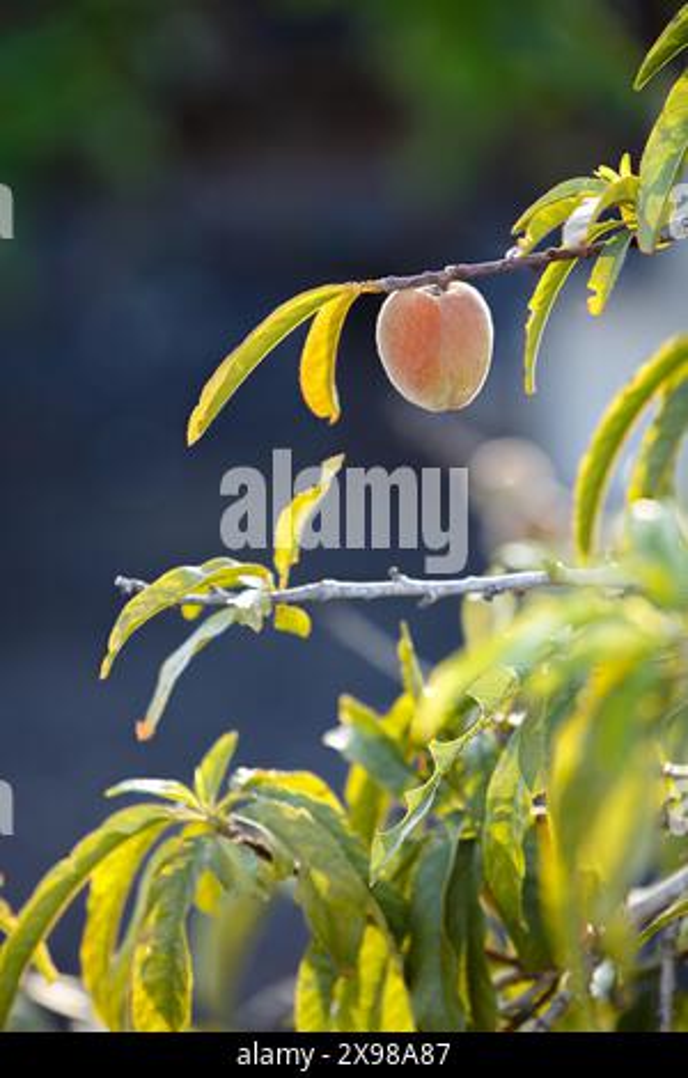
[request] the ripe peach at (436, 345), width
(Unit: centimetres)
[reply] 5.0
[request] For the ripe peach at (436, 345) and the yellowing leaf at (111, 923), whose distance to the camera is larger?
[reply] yellowing leaf
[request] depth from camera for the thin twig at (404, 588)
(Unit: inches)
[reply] 43.7
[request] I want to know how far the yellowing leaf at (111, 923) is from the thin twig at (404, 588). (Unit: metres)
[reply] 0.276
